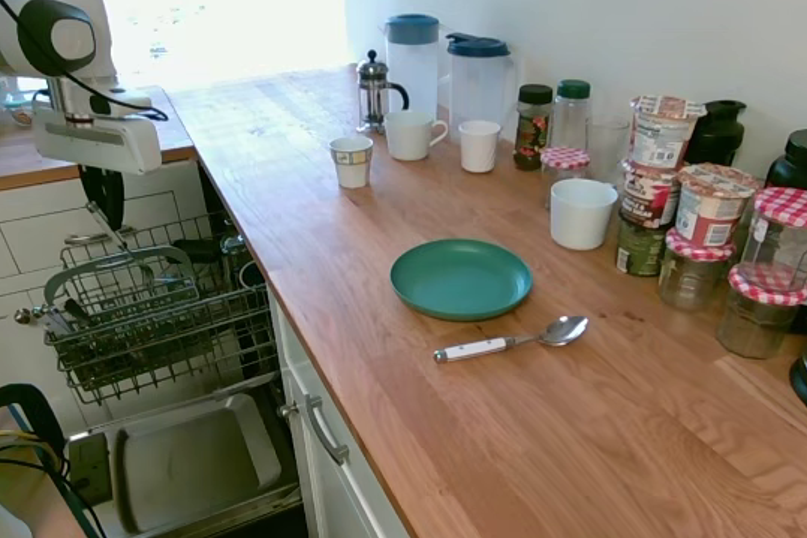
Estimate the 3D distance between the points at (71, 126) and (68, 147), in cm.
3.2
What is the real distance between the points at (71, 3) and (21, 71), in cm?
10.2
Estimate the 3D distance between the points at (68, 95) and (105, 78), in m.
0.051
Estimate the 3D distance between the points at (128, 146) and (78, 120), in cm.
7.6
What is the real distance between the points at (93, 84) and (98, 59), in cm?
3.4
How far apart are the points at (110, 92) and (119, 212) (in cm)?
18.5
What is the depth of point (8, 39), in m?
0.649
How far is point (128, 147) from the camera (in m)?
0.791
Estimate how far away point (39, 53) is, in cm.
66.2
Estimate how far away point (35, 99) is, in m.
0.837
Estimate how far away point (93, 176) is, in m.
0.849
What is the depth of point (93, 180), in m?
0.850
